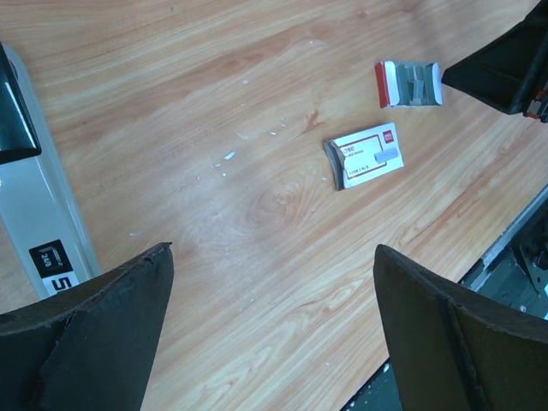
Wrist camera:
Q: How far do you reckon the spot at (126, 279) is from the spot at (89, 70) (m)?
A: 0.162 m.
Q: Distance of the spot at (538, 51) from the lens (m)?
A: 0.250 m.
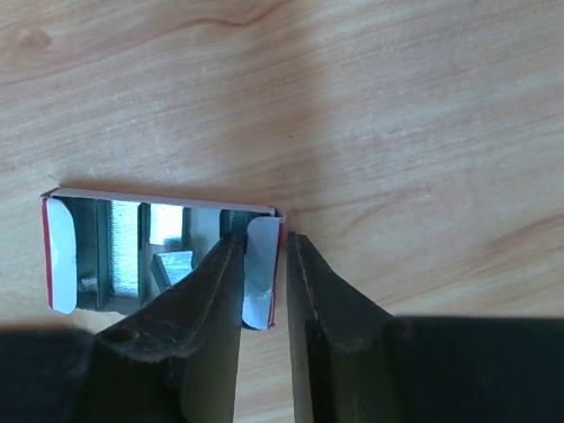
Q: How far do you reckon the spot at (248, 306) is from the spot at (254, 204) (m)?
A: 0.032 m.
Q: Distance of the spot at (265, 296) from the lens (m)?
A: 0.150 m.
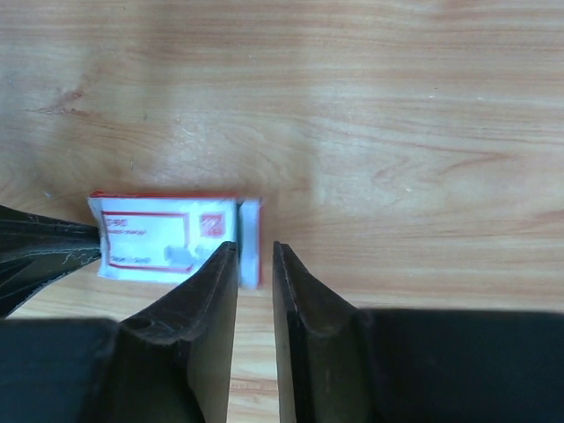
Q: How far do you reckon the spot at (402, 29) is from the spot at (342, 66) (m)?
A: 0.026 m.
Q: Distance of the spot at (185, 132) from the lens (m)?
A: 0.165 m.
